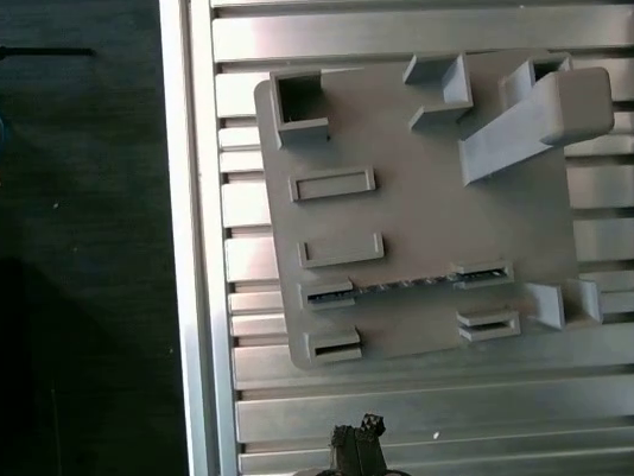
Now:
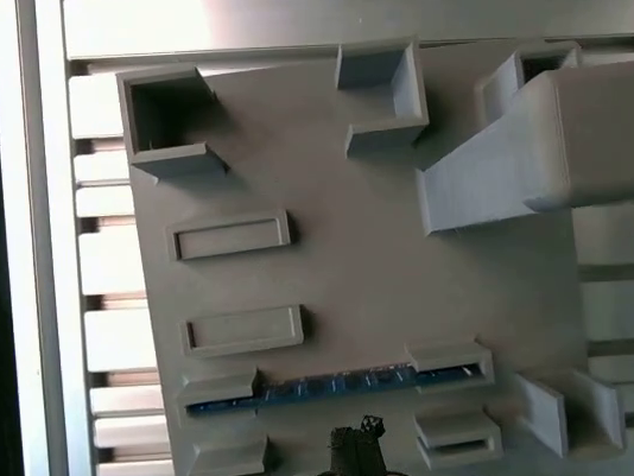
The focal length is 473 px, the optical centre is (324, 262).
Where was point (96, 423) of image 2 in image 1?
[233, 318]
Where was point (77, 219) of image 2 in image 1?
[220, 173]
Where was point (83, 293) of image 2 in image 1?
[224, 226]
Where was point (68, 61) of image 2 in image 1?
[215, 63]
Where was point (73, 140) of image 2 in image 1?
[217, 118]
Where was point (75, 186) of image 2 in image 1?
[219, 150]
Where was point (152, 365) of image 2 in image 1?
[271, 276]
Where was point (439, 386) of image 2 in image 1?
[478, 283]
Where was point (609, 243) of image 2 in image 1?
[593, 193]
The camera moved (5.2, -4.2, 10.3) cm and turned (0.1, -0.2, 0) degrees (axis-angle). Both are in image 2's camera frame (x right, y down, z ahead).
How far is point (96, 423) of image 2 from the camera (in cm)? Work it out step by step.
In image 1: (233, 318)
Lens distortion: small
Without the rotation = (233, 318) rotated by (-0.1, 0.2, 0) degrees = (235, 319)
Shift in x = 235 − 96 = 139 px
Pixels from centre = 235 − 324 = -89 px
Depth = (focal length × move right − pixels from centre × move ahead) / shift = (473 × 5.2 − (-89) × 10.3) / 139 = (2459.6 − (-916.7)) / 139 = 3376.3 / 139 = 24.3 cm
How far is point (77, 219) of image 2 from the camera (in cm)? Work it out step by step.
In image 1: (220, 173)
Lens distortion: small
Without the rotation = (220, 173) rotated by (-0.1, 0.2, 0) degrees = (222, 174)
Shift in x = 222 − 77 = 145 px
Pixels from centre = 222 − 324 = -102 px
Depth = (focal length × move right − pixels from centre × move ahead) / shift = (473 × 5.2 − (-102) × 10.3) / 145 = (2459.6 − (-1050.6)) / 145 = 3510.2 / 145 = 24.2 cm
